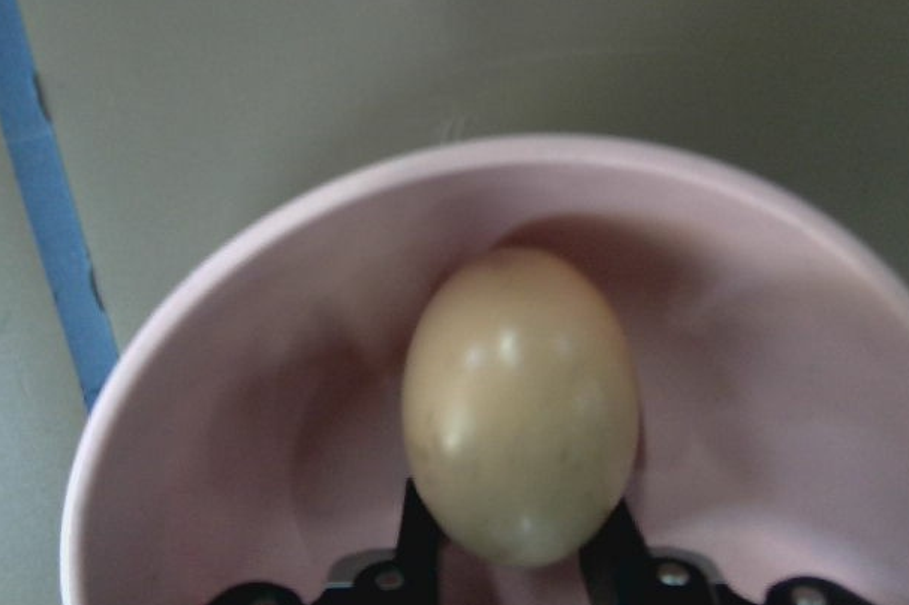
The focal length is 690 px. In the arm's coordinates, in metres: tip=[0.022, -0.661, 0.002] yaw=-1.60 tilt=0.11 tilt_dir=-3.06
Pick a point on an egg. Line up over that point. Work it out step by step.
Egg: pixel (520, 394)
Spot straight below the gripper: (509, 519)
Gap right in the picture: about -0.002 m
Gap up in the picture: about 0.049 m
Picture right, in the arm's axes = (cos(yaw), sin(yaw)) = (cos(-1.60), sin(-1.60)) = (-0.029, -1.000)
Picture up, in the arm's axes = (-sin(yaw), cos(yaw)) = (1.000, -0.029)
Move = gap right * picture right + gap up * picture up = -0.002 * (-0.029, -1.000) + 0.049 * (1.000, -0.029) = (0.049, 0.001) m
Target = tip + move = (0.022, -0.661) + (0.049, 0.001) = (0.071, -0.660) m
Length of the move = sqrt(0.049^2 + 0.001^2) = 0.049 m
Lined up already (within 0.02 m)? 0.049 >= 0.02, so no
